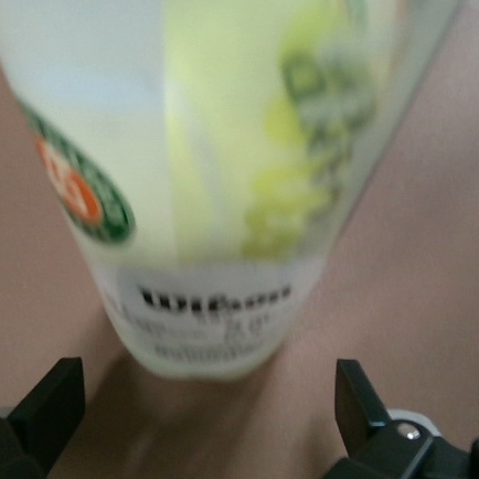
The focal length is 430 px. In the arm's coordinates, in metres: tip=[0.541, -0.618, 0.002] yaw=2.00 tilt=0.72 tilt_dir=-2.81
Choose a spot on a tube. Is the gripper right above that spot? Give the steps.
Tube: pixel (211, 150)
Going straight down, the gripper lands at: (209, 383)
Offset right in the image ~ -0.004 m
Offset up in the image ~ 0.004 m
Image right, in the arm's axes = (cos(yaw), sin(yaw)) = (cos(2.00), sin(2.00)) = (-0.416, 0.909)
Image up, in the arm's axes = (-sin(yaw), cos(yaw)) = (-0.909, -0.416)
Move = offset right * image right + offset up * image up = -0.004 * (-0.416, 0.909) + 0.004 * (-0.909, -0.416) = (-0.002, -0.005) m
Target = tip + move = (0.541, -0.618) + (-0.002, -0.005) = (0.539, -0.623) m
Distance to move = sqrt((-0.002)**2 + (-0.005)**2) = 0.005 m
Lined up (within 0.02 m)? 0.005 < 0.02, so yes
